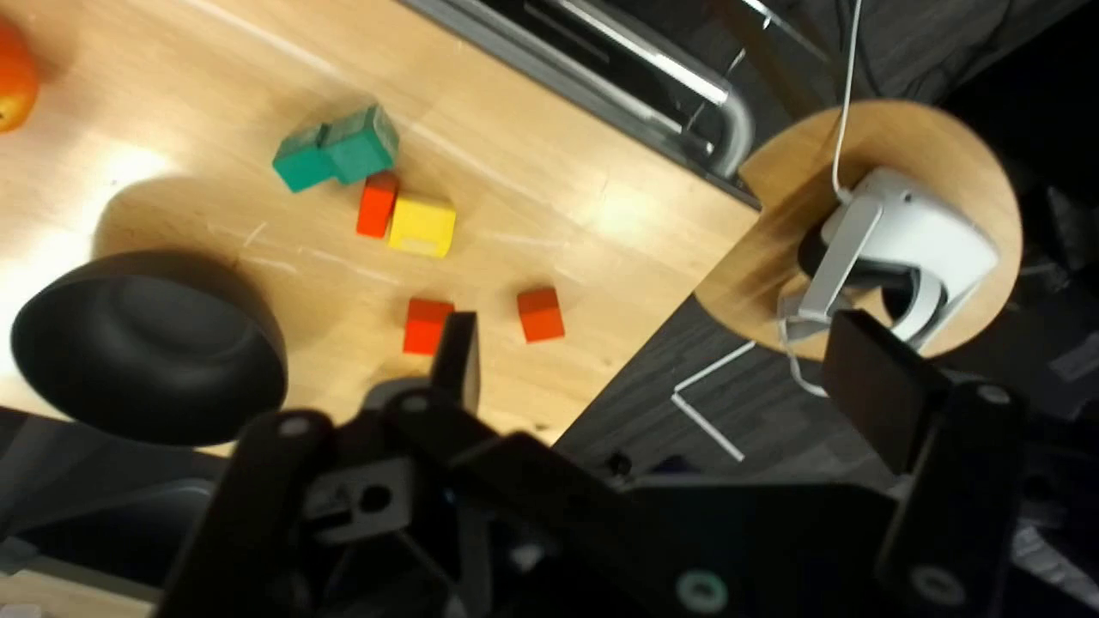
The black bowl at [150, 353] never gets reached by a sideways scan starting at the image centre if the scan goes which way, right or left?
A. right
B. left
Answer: A. right
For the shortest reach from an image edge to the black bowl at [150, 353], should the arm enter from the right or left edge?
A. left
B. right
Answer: A. left
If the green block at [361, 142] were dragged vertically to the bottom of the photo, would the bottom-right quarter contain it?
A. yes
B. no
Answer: B. no
